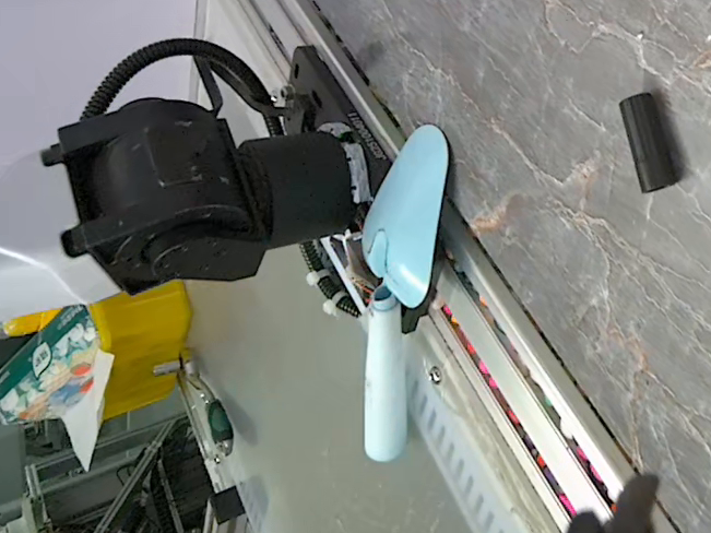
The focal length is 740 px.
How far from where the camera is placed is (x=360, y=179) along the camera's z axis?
462 mm

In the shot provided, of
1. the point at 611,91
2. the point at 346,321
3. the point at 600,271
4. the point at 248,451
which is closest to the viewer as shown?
the point at 611,91

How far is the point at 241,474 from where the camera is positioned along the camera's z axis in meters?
0.84

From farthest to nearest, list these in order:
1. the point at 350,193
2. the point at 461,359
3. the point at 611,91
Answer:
the point at 350,193 > the point at 461,359 > the point at 611,91

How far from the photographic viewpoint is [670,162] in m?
0.25

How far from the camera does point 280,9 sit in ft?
1.85

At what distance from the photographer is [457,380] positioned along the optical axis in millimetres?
430

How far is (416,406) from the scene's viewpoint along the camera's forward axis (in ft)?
1.57

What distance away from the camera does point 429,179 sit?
400 mm

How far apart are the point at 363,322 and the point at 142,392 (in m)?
0.53

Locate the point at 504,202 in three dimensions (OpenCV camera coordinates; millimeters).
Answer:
(71, -28, 358)

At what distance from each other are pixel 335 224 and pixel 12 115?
0.42 meters

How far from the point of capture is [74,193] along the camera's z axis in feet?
1.37

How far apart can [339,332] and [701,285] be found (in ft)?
1.12

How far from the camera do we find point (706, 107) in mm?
233

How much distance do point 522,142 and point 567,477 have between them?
0.15m

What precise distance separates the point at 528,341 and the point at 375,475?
0.22m

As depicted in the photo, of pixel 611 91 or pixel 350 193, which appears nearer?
pixel 611 91

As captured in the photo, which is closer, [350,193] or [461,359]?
[461,359]

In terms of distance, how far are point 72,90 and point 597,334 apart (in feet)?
1.96

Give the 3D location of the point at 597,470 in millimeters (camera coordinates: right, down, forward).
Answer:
(109, 87, 335)

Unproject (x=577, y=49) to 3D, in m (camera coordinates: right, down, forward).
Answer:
(0.089, -0.083, 0.288)

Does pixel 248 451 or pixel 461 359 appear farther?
pixel 248 451
